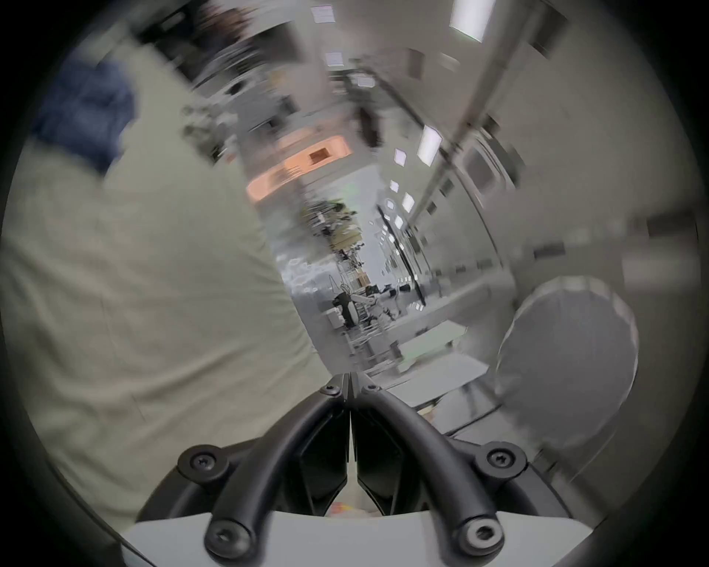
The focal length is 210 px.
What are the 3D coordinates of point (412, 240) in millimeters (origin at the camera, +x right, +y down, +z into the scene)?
(2102, -1568, 7335)

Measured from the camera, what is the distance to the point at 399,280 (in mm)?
7286

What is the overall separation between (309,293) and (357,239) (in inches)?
174.80

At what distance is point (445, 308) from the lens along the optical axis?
5.640m

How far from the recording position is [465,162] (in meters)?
2.911

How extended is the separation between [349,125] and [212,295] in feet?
26.667

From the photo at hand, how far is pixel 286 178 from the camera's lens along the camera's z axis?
16.622 feet

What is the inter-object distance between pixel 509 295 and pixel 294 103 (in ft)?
30.965

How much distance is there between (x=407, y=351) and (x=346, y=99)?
26.665ft

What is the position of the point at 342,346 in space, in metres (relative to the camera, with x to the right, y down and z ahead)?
(-0.212, 1.048, 3.421)

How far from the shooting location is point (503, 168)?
220.0 cm

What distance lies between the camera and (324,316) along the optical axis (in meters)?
3.247

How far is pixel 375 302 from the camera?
13.179ft

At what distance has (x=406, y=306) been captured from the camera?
7257mm

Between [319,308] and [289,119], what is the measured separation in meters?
6.582

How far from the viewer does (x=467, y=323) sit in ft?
18.328

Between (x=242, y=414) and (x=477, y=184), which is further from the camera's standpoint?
(x=477, y=184)

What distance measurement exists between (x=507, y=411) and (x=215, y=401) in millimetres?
1299

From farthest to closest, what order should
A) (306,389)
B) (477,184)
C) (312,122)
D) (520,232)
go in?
(312,122), (520,232), (477,184), (306,389)

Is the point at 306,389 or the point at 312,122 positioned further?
the point at 312,122

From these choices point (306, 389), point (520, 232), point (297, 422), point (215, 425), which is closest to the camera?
point (297, 422)

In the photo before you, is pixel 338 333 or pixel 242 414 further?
pixel 338 333

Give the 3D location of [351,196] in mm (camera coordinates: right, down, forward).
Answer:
(-106, -3043, 6932)
